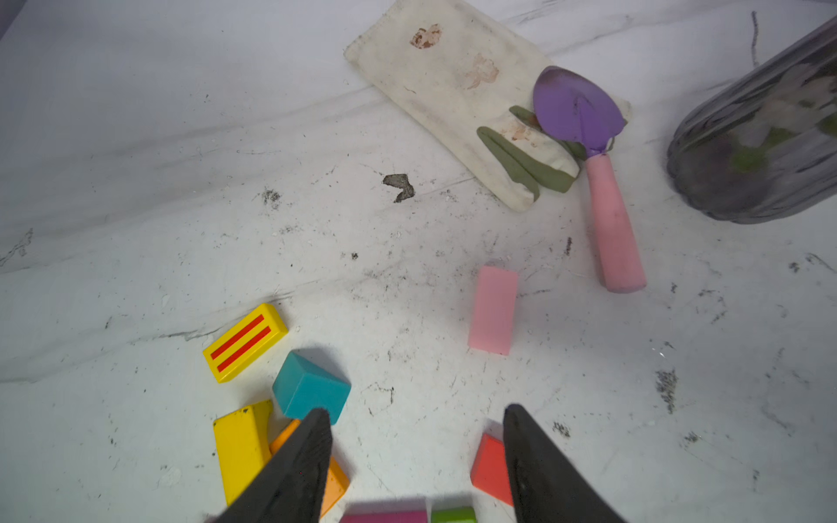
Which of the two gets the smaller horizontal pixel coordinate, the pink block at (x=492, y=322) or the thick pink handle?
the pink block

To touch the teal block at (x=306, y=389) and then the thick pink handle, should the gripper travel to the right or left?
right

To approach the pink block at (x=492, y=322) from the side facing the teal block at (x=306, y=389), do I come in from the left or right, in the camera view?
left

